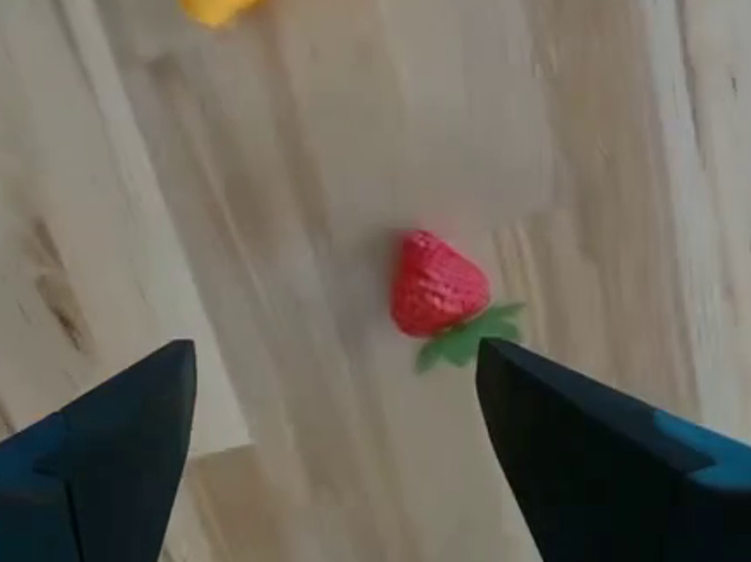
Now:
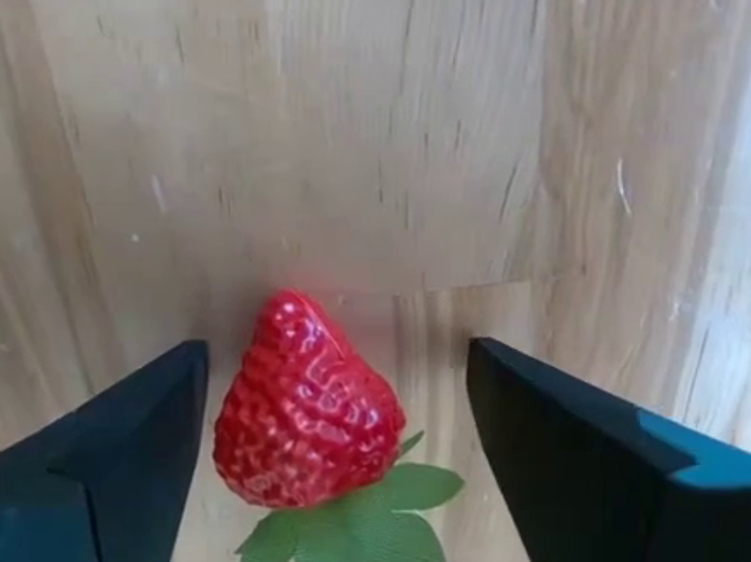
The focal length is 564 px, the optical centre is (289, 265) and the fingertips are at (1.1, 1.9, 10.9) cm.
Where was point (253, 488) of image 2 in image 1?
[412, 329]
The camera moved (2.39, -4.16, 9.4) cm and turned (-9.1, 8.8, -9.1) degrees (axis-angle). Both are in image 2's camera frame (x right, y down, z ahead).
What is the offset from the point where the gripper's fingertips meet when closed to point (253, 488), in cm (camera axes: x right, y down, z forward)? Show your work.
In image 1: (412, 329)
Lens distortion: small
Corrected for the turn = (412, 329) rotated by (9.1, -8.8, 9.1) degrees = (319, 250)
Disparity in y = 250 − 488 = -238 px
Pixels from centre = 250 − 265 = -15 px
Depth = (focal length × move down − pixels from centre × move ahead) ÷ disparity = (564 × (-4.16) − (-15) × 9.4) ÷ (-238) = (-2346.24 − (-141)) ÷ (-238) = -2205.24 ÷ (-238) = 9.3 cm
Right of the camera = (x − centre x) × depth ÷ focal length = (253 − 289) × 9.3 ÷ 564 = -0.6 cm
Down from the camera = (y − centre y) × depth ÷ focal length = (488 − 265) × 9.3 ÷ 564 = 3.7 cm
From the fingertips = (right, down, depth) − fingertips = (-0.6, 3.7, 9.3) − (1.1, 1.9, 10.9) = (-1.7, 1.8, -1.6) cm
Between the fingers? maybe
